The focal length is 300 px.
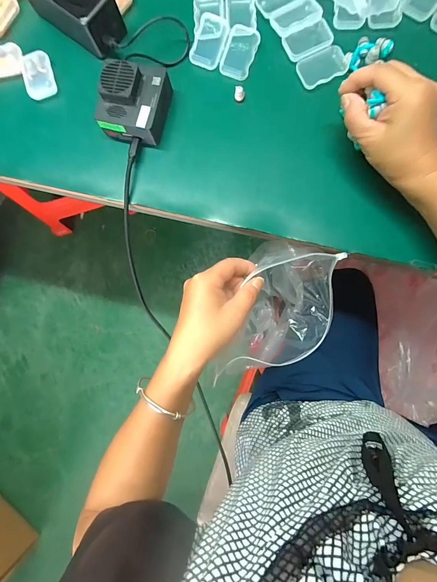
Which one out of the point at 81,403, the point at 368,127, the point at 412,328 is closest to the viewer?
the point at 368,127

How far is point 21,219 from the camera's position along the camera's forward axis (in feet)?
3.688

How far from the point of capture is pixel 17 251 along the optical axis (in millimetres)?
1139

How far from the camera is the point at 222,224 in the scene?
351 mm

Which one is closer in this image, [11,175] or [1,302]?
[11,175]

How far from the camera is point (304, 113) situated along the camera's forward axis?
14.02 inches

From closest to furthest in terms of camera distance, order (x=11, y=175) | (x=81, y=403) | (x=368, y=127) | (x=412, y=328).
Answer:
(x=368, y=127), (x=11, y=175), (x=412, y=328), (x=81, y=403)

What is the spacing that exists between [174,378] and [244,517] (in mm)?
119

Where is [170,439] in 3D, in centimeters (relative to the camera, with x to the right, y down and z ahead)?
(-4.9, 15.3, 30.6)

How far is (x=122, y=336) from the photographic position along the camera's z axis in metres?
1.115

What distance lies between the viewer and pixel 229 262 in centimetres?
30.1

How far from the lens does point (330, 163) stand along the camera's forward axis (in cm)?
34.2

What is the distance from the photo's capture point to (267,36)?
36.4 cm

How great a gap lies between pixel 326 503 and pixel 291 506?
0.026m

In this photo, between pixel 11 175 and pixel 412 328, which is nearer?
pixel 11 175

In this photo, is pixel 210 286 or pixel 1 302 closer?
pixel 210 286

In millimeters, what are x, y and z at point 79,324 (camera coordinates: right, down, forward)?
(-522, 128, 1121)

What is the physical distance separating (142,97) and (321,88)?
21.0 cm

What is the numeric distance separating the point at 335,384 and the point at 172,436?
0.956 feet

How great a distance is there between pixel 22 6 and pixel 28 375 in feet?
3.632

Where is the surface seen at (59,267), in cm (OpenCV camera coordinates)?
(-61.0, -9.2, 114.5)

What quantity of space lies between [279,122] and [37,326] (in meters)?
1.126

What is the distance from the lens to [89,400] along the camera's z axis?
3.602 ft
